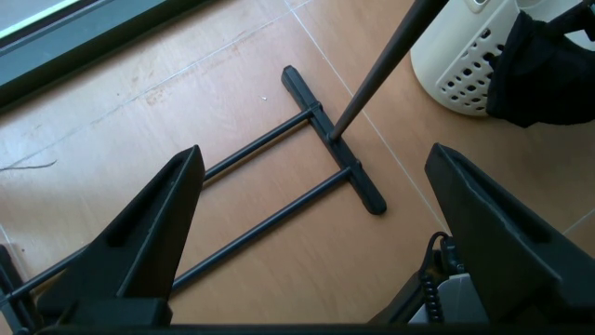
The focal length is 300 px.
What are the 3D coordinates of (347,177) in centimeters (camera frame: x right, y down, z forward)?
(12.6, 1.7, 71.9)

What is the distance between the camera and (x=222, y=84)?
0.756 meters

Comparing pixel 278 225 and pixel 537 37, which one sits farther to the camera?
pixel 278 225

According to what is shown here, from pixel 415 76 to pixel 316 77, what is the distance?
0.855 feet

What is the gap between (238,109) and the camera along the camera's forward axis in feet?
2.454

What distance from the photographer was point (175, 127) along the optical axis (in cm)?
73.6

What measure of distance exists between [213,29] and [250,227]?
51.7cm

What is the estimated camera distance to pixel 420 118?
764 mm

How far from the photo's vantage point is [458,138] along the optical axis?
75.8 cm

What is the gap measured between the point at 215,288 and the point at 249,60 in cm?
56.1

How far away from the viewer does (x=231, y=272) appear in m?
0.696

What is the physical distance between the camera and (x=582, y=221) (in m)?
0.730

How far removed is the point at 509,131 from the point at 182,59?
2.817 feet

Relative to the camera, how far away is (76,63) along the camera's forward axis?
0.734 meters

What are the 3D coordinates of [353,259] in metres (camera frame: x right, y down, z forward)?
(0.139, 0.209, 0.705)

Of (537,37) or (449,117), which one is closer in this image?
(537,37)

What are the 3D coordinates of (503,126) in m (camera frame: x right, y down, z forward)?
(0.539, -0.113, 0.767)

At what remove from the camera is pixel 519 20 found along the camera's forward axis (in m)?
0.423

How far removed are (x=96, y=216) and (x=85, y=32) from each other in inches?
17.22

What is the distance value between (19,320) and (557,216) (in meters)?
1.243
